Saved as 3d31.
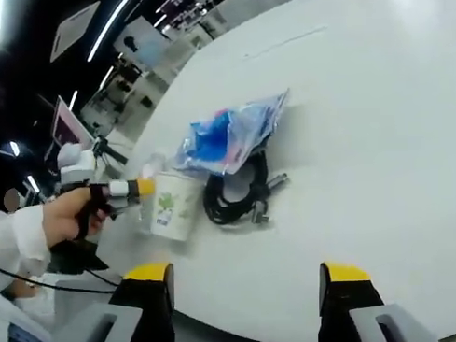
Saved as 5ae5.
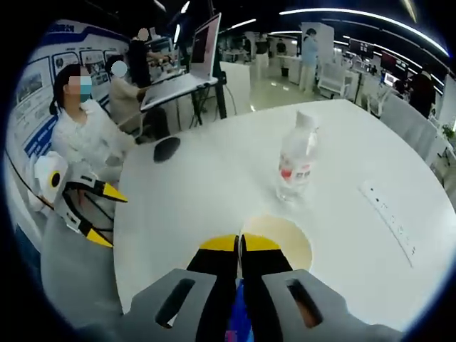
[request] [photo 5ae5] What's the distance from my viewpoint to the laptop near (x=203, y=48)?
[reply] 423 millimetres
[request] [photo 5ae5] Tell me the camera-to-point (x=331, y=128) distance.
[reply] 457 millimetres
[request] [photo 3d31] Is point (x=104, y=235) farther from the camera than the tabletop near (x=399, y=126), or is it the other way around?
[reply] Point (x=104, y=235)
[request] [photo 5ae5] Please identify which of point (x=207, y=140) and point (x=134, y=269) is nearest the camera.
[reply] Point (x=134, y=269)
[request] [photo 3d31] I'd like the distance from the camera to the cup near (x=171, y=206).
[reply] 238 millimetres
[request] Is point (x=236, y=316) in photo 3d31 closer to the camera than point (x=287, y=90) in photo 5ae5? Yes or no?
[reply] Yes
